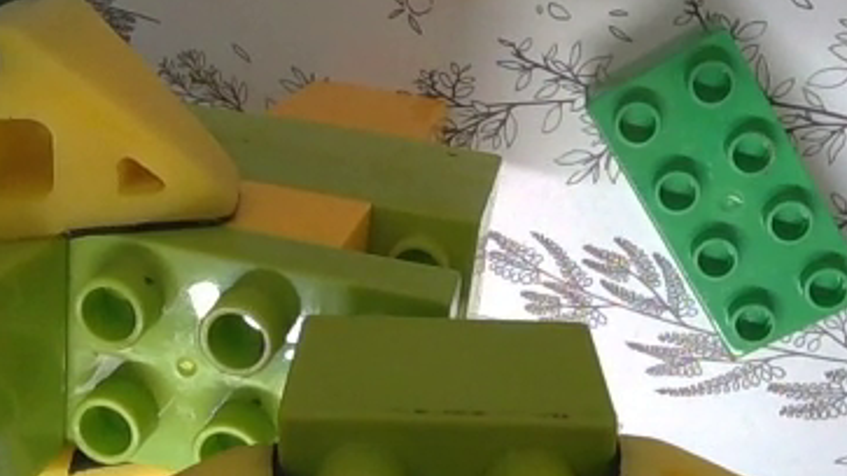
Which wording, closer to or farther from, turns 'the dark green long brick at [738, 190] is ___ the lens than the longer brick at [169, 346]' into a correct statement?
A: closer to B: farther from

B: farther from

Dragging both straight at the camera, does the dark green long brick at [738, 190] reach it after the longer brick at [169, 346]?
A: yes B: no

A: yes

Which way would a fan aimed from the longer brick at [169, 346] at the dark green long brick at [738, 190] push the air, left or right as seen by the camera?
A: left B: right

B: right

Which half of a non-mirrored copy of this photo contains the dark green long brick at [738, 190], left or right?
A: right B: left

A: right

